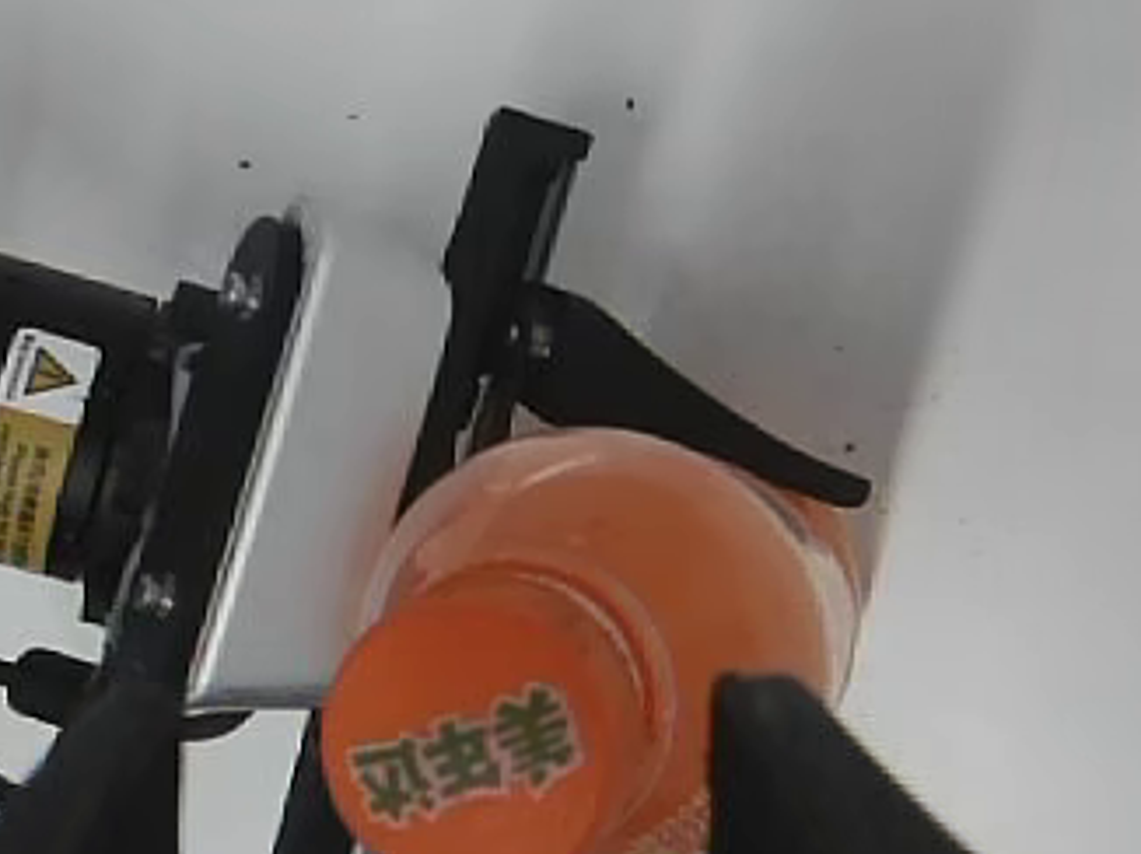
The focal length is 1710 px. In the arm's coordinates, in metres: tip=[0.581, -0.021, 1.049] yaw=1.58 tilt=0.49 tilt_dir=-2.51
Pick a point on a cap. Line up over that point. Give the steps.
Cap: pixel (505, 736)
Going straight down, the gripper lands at: (544, 730)
Error right in the image ≈ -0.003 m
Error up in the image ≈ -0.001 m
Image right, in the arm's axes = (cos(yaw), sin(yaw)) = (cos(1.58), sin(1.58)) = (-0.009, 1.000)
Image up, in the arm's axes = (-sin(yaw), cos(yaw)) = (-1.000, -0.009)
Move = error right · image right + error up · image up = -0.003 · (-0.009, 1.000) + (-0.001) · (-1.000, -0.009) = (0.001, -0.003) m
Target = tip + move = (0.581, -0.021) + (0.001, -0.003) = (0.582, -0.024) m
Length of the move = √(0.001² + (-0.003)²) = 0.003 m
Already lined up (within 0.02 m)? 0.003 < 0.02, so yes
